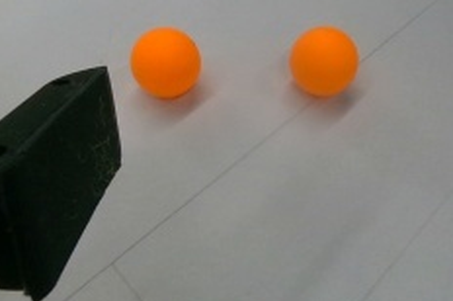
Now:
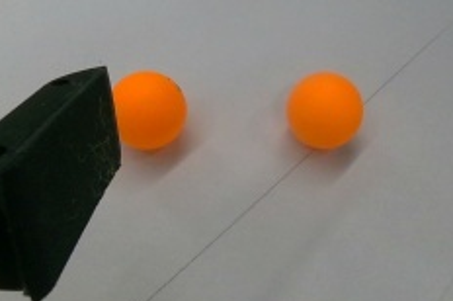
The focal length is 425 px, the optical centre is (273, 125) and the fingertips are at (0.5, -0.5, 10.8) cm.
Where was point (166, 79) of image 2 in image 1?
[183, 34]
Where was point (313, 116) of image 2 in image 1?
[313, 65]
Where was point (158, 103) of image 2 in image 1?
[175, 56]
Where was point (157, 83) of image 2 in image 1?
[174, 38]
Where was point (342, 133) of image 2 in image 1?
[340, 81]
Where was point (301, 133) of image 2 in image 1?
[303, 81]
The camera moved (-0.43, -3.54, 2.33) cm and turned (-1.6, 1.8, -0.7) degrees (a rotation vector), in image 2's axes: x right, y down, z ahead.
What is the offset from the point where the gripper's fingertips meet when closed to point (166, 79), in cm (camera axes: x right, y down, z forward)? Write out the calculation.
Match in image 1: (183, 34)
Lens distortion: small
With the camera's turn undone = (183, 34) rotated by (1.6, -1.8, 0.7) degrees = (170, 20)
Disparity in y = 20 - 79 = -59 px
Pixels from centre = 20 - 125 = -105 px
Depth = (focal length * move down - pixels from centre * move ahead) / disparity = (425 * (-3.54) - (-105) * 2.33) / (-59) = (-1504.5 - (-244.65)) / (-59) = -1259.85 / (-59) = 21.4 cm
Right of the camera = (x - centre x) * depth / focal length = (166 - 273) * 21.4 / 425 = -5.4 cm
Down from the camera = (y - centre y) * depth / focal length = (79 - 125) * 21.4 / 425 = -2.3 cm
Offset = (right, down, depth) - fingertips = (-5.4, -2.3, 21.4) - (0.5, -0.5, 10.8) = (-5.9, -1.8, 10.6) cm
Between the fingers? no
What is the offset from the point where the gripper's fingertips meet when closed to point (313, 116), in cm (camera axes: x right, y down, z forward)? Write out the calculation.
Match in image 1: (313, 65)
Lens distortion: small
With the camera's turn undone = (313, 65) rotated by (1.6, -1.8, 0.7) degrees = (301, 53)
Disparity in y = 53 - 116 = -63 px
Pixels from centre = 53 - 125 = -72 px
Depth = (focal length * move down - pixels from centre * move ahead) / disparity = (425 * (-3.54) - (-72) * 2.33) / (-63) = (-1504.5 - (-167.76)) / (-63) = -1336.74 / (-63) = 21.2 cm
Right of the camera = (x - centre x) * depth / focal length = (313 - 273) * 21.2 / 425 = 2.0 cm
Down from the camera = (y - centre y) * depth / focal length = (116 - 125) * 21.2 / 425 = -0.4 cm
Offset = (right, down, depth) - fingertips = (2.0, -0.4, 21.2) - (0.5, -0.5, 10.8) = (1.5, 0.1, 10.4) cm
Between the fingers? no
